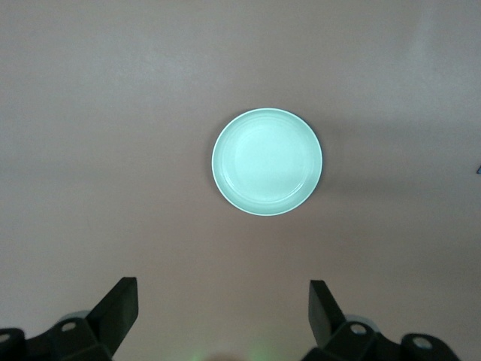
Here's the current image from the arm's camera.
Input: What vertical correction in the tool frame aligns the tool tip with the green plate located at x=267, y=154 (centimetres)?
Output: up by 8.3 cm
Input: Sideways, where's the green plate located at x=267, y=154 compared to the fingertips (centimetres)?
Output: right by 5.7 cm
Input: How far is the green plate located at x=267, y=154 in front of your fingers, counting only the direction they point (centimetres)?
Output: ~39.3 cm
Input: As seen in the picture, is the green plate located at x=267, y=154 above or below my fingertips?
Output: above
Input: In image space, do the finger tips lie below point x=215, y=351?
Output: no
